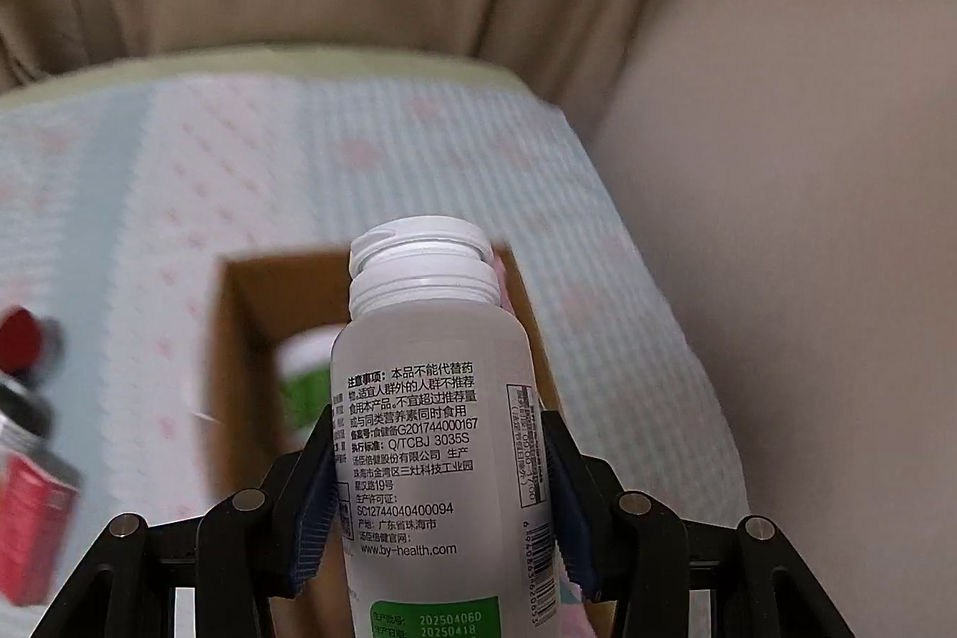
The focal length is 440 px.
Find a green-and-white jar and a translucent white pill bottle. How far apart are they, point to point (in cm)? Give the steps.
Green-and-white jar: at (302, 382), depth ≈ 24.2 cm
Translucent white pill bottle: at (435, 442), depth ≈ 8.0 cm
Difference across the image ≈ 8.1 cm
Depth difference = 24.2 − 8.0 = 16.2 cm
Total distance = √(difference across the image² + depth difference²) = √(8.1² + 16.2²) = 18.1 cm
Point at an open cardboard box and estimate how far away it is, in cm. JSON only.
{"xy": [230, 371], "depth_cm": 21.5}
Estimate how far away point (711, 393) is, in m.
0.408
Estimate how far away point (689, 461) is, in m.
0.358
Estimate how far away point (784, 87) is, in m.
0.342
